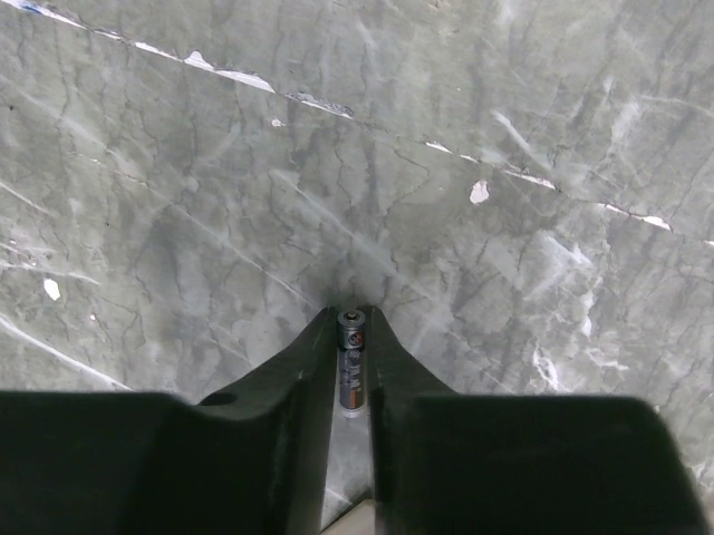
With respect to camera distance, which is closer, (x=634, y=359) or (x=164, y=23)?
(x=164, y=23)

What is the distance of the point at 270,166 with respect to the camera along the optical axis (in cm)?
12.6

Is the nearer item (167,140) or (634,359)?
(167,140)

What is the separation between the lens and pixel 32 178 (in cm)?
12.7

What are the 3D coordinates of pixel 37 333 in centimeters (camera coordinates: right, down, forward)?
(-11.7, 2.4, 15.5)

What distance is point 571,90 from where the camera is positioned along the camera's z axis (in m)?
0.116

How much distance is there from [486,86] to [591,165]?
3.9 centimetres

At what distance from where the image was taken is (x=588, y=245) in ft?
0.452

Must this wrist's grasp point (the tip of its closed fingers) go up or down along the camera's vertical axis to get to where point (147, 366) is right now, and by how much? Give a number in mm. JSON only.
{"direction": "down", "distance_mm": 19}

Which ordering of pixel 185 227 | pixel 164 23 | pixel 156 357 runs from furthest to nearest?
pixel 156 357 → pixel 185 227 → pixel 164 23

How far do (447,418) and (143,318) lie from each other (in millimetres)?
145

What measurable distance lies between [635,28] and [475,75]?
0.132ft

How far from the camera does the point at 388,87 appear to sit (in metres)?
0.116

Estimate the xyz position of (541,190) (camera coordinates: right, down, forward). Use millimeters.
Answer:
(52, -22, 129)

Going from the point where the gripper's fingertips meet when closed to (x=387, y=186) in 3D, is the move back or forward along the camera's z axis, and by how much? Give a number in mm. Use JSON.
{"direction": "back", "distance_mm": 21}

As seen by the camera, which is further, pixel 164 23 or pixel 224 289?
pixel 224 289

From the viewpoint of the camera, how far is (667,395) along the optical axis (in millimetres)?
168

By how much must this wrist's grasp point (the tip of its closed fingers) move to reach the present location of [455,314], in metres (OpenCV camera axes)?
(0.036, -0.001, 0.001)

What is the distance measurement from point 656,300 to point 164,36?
0.169 meters

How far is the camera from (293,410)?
7.1 cm

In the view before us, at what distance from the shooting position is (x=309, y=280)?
144 millimetres

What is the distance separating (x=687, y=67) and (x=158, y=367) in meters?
0.190

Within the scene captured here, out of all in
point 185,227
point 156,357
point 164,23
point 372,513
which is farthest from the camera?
point 372,513

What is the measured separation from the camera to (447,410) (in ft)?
0.108

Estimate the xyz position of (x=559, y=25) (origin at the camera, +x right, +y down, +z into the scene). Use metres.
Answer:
(0.048, -0.060, 0.108)

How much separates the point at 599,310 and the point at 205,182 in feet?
0.442

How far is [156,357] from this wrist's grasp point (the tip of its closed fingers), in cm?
7.3
